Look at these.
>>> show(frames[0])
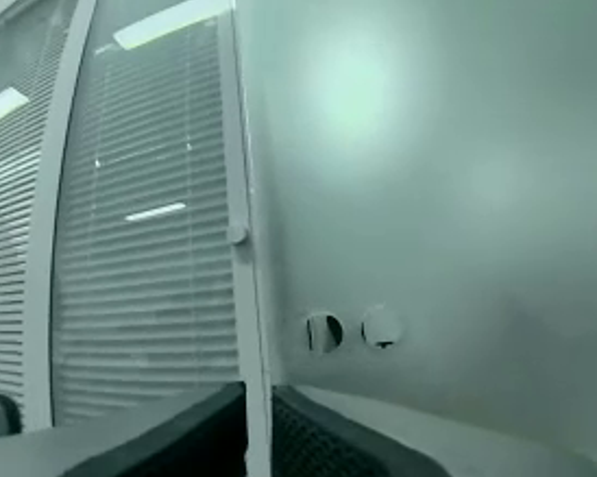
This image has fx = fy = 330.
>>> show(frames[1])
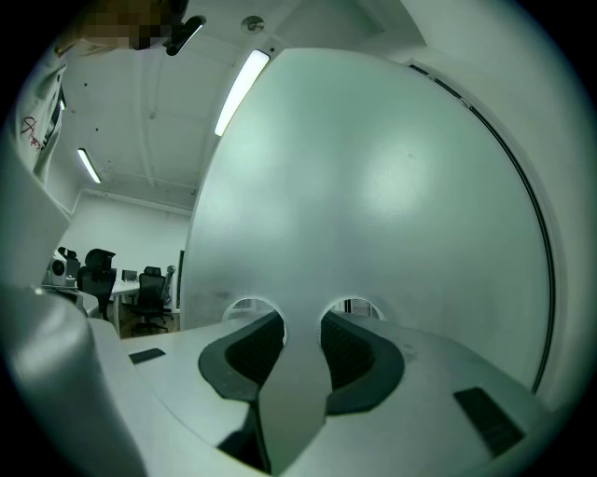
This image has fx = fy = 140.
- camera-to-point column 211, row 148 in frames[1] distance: 2.22 metres
